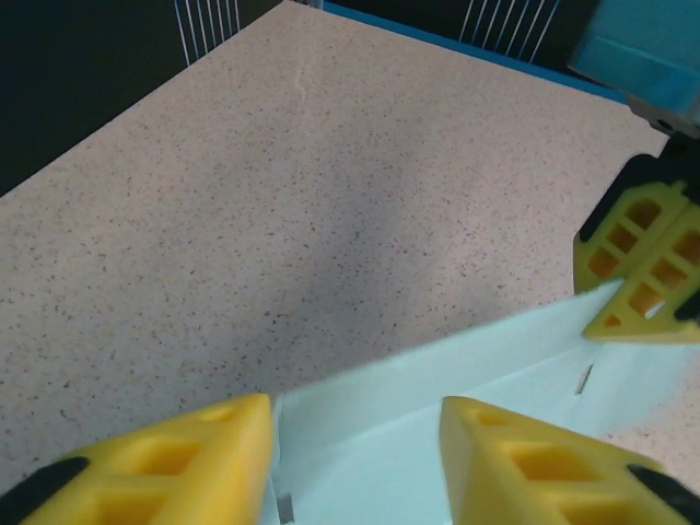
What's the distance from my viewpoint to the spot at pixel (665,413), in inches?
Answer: 11.9 in
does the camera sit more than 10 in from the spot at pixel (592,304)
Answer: no
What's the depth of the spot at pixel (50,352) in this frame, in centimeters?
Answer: 28.0 cm
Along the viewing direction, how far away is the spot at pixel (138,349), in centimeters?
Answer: 28.9 cm
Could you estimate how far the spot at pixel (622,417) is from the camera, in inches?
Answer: 11.2 in
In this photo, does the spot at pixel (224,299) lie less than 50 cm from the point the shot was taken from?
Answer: yes
